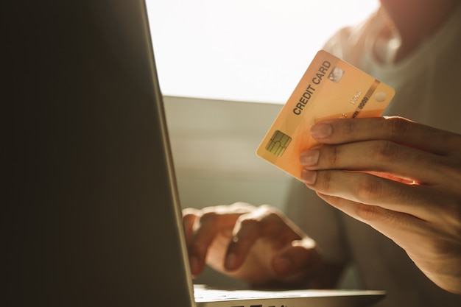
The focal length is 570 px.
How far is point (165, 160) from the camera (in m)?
0.27
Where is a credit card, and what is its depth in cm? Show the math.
Position in the image: (321, 104)
Opposite edges: (259, 156), (367, 73)
Size in the image = √((367 - 259)² + (156 - 73)²) = 136 px
Actual size ≈ 8.7 cm
Distance from the camera = focal length · actual size / size in the image = 570 · 8.7 / 136 = 36.5 cm
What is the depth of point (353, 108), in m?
0.36
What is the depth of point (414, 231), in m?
0.34
